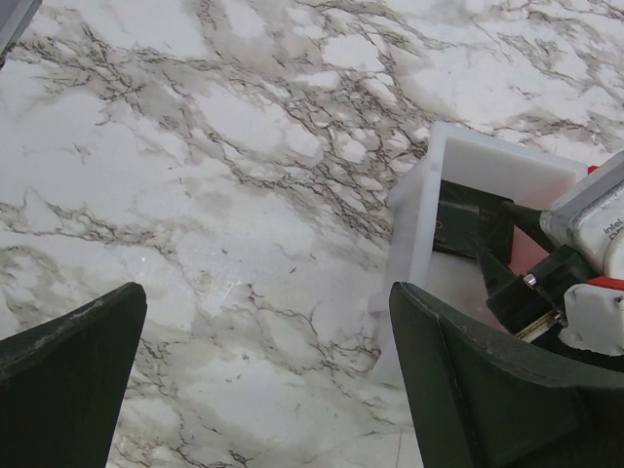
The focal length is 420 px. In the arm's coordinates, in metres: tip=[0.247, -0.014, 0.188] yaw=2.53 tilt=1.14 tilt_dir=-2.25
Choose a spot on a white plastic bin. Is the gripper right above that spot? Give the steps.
White plastic bin: pixel (514, 171)
Spot straight below the gripper: (243, 325)
Offset right in the picture ≈ 0.196 m
Offset up in the picture ≈ 0.108 m
Picture right, in the arm's axes = (cos(yaw), sin(yaw)) = (cos(2.53), sin(2.53)) = (-0.819, 0.574)
Picture up, in the arm's axes = (-sin(yaw), cos(yaw)) = (-0.574, -0.819)
Move = offset right × picture right + offset up × picture up = 0.196 × (-0.819, 0.574) + 0.108 × (-0.574, -0.819) = (-0.223, 0.024) m
Goal = tip + move = (0.247, -0.014) + (-0.223, 0.024) = (0.024, 0.010) m
Length of the move = √((-0.223)² + 0.024²) = 0.224 m
Lined up (within 0.02 m)? 0.224 ≥ 0.02, so no
